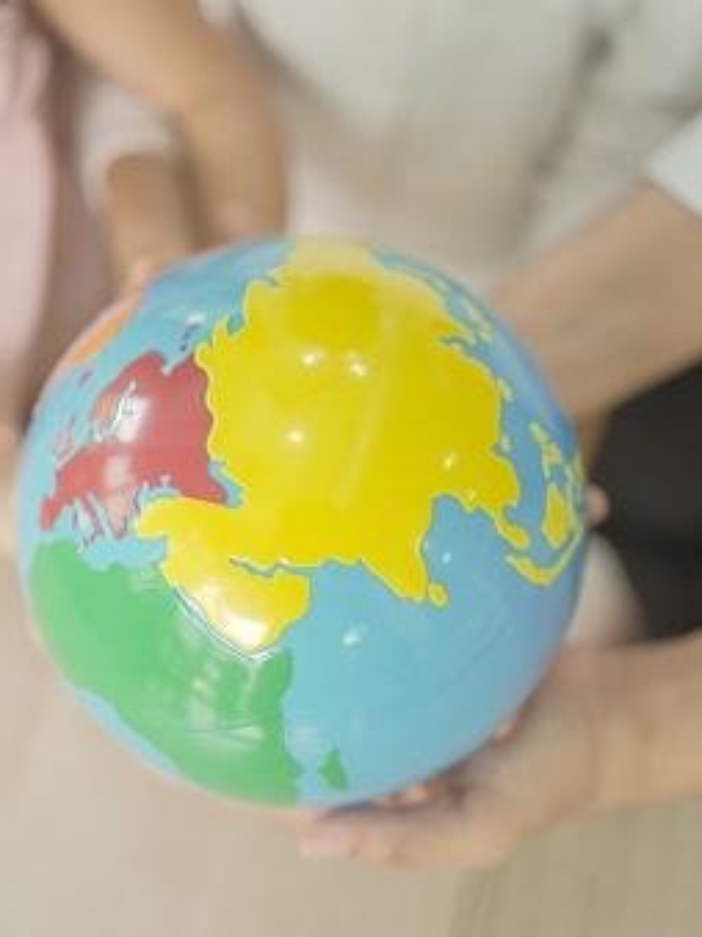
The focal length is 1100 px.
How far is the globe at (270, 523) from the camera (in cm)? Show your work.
Opposite edges: (19, 527), (588, 527)
Physical span ~ 26.4 cm
Apparent span = 588 - 19 = 569 px
Depth = focal length * physical span / apparent span = 1100 * 26.4 / 569 = 51.0 cm
